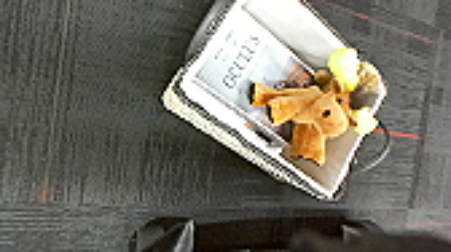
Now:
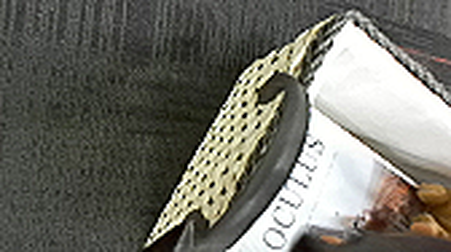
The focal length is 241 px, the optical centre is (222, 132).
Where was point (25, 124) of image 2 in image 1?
[100, 20]
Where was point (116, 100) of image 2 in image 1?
[148, 14]
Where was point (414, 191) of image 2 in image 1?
[313, 77]
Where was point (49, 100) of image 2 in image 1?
[113, 9]
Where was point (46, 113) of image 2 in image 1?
[111, 16]
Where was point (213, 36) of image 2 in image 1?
out of view
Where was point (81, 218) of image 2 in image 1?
[128, 77]
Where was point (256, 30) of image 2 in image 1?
out of view
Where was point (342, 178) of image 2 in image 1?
[269, 60]
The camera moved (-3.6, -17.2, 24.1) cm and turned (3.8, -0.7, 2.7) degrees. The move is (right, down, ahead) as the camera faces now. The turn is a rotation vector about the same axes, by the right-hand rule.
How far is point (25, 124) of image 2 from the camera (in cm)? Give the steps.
In image 1: (100, 20)
Lens distortion: small
Without the rotation = (100, 20) rotated by (-3.8, 0.7, -2.7) degrees = (102, 45)
Shift in y = 45 − 124 = -79 px
Pixels from centre = 45 − 132 = -87 px
Depth = (focal length × move down − pixels from centre × move ahead) ÷ shift = (241 × (-17.2) − (-87) × 24.1) ÷ (-79) = (-4145.2 − (-2096.7)) ÷ (-79) = -2048.5 ÷ (-79) = 25.9 cm
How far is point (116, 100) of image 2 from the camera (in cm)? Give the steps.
In image 1: (148, 14)
Lens distortion: small
Without the rotation = (148, 14) rotated by (-3.8, 0.7, -2.7) degrees = (148, 37)
Shift in y = 37 − 100 = -63 px
Pixels from centre = 37 − 132 = -95 px
Depth = (focal length × move down − pixels from centre × move ahead) ÷ shift = (241 × (-17.2) − (-95) × 24.1) ÷ (-63) = (-4145.2 − (-2289.5)) ÷ (-63) = -1855.7 ÷ (-63) = 29.5 cm
